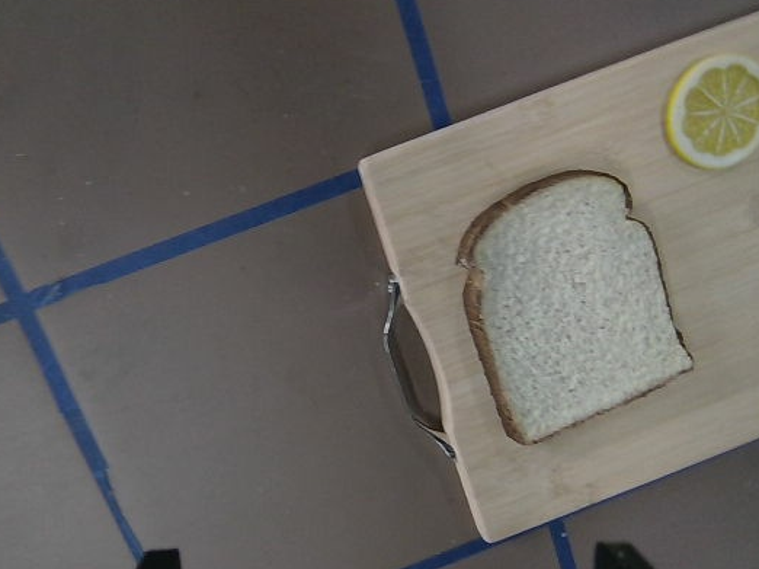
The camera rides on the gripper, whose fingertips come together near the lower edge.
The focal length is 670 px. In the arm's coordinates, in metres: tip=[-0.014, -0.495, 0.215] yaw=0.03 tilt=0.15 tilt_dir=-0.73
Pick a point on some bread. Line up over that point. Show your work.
Bread: pixel (573, 331)
Where the gripper would land: (312, 346)
Offset right in the picture: about 0.139 m
Offset up in the picture: about 0.009 m
Picture right, in the arm's axes = (cos(yaw), sin(yaw)) = (cos(0.03), sin(0.03)) = (1.000, 0.030)
Picture up, in the arm's axes = (-sin(yaw), cos(yaw)) = (-0.030, 1.000)
Move = offset right * picture right + offset up * picture up = 0.139 * (1.000, 0.030) + 0.009 * (-0.030, 1.000) = (0.139, 0.013) m
Goal = tip + move = (-0.014, -0.495) + (0.139, 0.013) = (0.125, -0.482) m
Length of the move = sqrt(0.139^2 + 0.013^2) = 0.140 m
Lined up already (within 0.02 m)? 0.140 >= 0.02, so no
